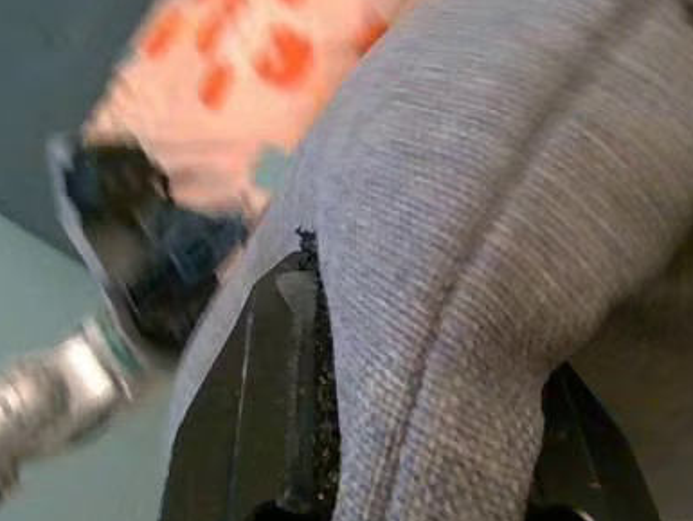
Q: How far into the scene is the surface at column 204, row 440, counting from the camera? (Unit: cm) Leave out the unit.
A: 6.9
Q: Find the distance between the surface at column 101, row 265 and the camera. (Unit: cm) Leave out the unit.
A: 35.5
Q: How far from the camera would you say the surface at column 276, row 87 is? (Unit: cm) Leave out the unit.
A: 80.8
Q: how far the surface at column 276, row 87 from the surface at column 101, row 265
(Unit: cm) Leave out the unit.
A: 49.5
